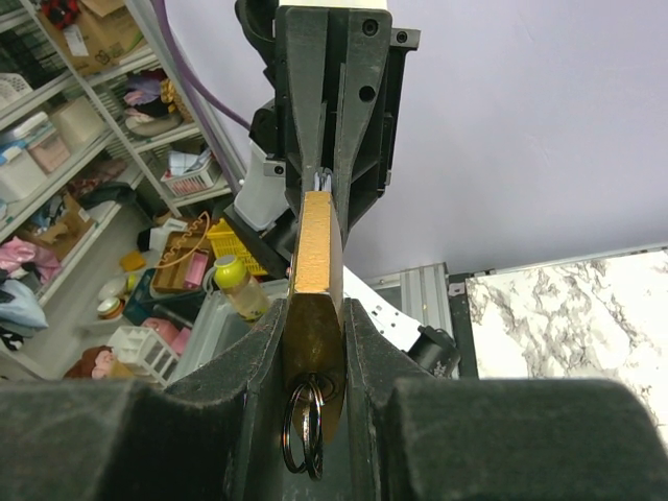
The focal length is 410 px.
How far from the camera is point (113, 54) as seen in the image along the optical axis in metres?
1.83

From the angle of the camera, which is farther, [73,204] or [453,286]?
[73,204]

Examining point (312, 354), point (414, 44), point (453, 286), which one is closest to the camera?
point (312, 354)

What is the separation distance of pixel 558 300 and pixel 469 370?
0.654 feet

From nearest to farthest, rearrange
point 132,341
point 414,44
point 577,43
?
1. point 414,44
2. point 577,43
3. point 132,341

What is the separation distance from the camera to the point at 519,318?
0.69 meters

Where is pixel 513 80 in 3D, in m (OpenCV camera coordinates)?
(0.255, -0.249, 0.588)

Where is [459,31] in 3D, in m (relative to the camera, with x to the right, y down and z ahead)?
(0.167, -0.301, 0.553)

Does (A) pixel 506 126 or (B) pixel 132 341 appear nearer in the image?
(A) pixel 506 126

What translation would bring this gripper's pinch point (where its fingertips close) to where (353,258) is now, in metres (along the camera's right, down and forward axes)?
(0.040, -0.008, 0.709)

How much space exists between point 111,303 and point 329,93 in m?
2.34

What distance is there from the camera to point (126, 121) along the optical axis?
7.015ft

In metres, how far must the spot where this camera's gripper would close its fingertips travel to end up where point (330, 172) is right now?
0.07

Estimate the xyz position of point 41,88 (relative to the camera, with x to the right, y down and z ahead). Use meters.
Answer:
(-1.423, -0.792, 1.949)

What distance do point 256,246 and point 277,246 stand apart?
0.05 meters

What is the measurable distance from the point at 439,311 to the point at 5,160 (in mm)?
1913

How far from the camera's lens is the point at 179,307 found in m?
2.06

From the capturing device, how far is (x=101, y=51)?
5.955ft

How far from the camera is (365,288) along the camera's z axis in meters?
0.57

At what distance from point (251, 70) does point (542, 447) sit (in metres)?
0.65

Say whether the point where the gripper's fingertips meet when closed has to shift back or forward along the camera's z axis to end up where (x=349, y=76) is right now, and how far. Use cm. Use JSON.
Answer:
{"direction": "forward", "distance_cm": 5.2}

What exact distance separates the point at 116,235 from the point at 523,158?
2.53m

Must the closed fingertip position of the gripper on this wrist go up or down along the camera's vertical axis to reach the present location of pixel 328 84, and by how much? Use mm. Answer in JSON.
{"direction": "up", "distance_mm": 105}

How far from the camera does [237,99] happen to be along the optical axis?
0.63 meters

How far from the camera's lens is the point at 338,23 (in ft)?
0.67

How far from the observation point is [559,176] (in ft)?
2.24

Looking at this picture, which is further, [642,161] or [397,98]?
[642,161]
